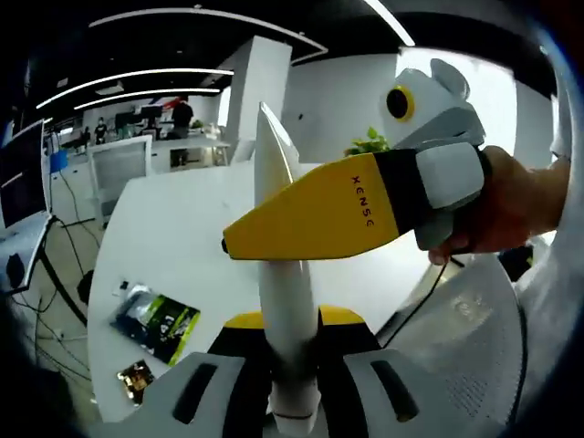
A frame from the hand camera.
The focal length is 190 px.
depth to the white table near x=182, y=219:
511mm
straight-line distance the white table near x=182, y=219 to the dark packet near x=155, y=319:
351mm
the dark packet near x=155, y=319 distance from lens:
220mm
